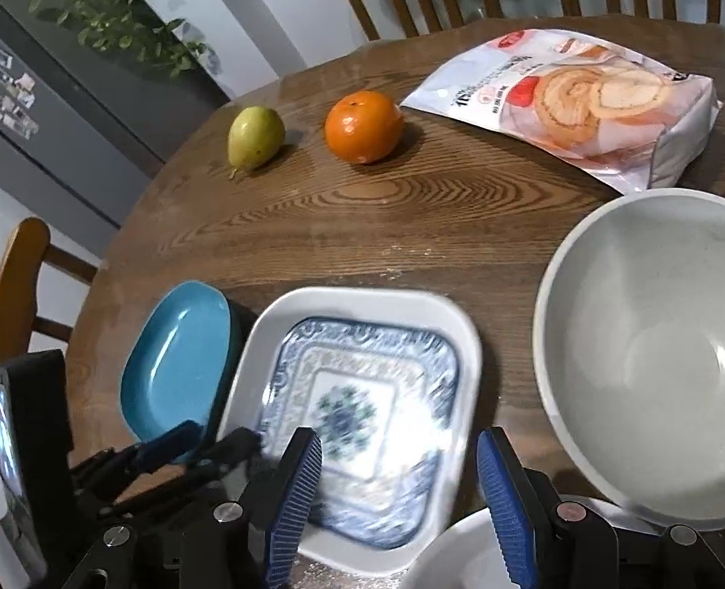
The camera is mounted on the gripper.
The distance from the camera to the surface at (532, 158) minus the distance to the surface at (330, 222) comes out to -50 millimeters.
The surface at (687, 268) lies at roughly 142 millimeters from the camera.
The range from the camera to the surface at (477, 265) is 220 millimeters.
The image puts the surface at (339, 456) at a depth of 200 millimeters.
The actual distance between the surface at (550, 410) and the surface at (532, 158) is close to 187 millimeters.
